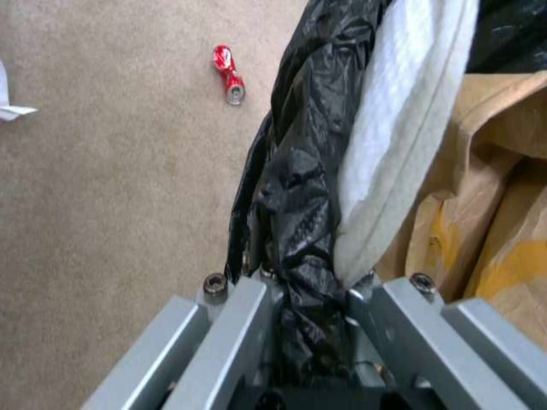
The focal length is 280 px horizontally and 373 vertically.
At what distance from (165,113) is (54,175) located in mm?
249

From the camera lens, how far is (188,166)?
626mm

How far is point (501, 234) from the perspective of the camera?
0.136 meters

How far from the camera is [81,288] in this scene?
1.427 ft

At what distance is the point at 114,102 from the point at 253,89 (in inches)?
15.46

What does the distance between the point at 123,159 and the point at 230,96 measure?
0.310 m

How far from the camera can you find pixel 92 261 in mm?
458

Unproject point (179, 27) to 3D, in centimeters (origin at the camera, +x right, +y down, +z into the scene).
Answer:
(-27.8, -38.6, 81.5)

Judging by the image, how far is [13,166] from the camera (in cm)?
46.4

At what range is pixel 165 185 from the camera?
0.580 meters

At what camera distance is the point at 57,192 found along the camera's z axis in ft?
1.569

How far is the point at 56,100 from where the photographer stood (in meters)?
0.548

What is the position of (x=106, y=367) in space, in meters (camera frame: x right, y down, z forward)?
(-0.247, 0.182, 0.408)

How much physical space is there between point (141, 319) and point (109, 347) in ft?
0.169

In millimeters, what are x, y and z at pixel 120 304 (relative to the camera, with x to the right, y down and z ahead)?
(-249, 123, 450)

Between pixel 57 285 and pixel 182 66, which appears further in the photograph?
pixel 182 66

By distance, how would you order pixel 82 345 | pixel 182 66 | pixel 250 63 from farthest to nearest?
pixel 250 63
pixel 182 66
pixel 82 345

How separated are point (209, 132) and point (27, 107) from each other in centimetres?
35.1

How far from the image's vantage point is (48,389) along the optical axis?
0.370m

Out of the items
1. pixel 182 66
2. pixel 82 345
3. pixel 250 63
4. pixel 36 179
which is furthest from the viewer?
pixel 250 63

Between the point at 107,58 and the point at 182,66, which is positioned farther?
the point at 182,66

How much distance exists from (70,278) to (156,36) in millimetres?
536
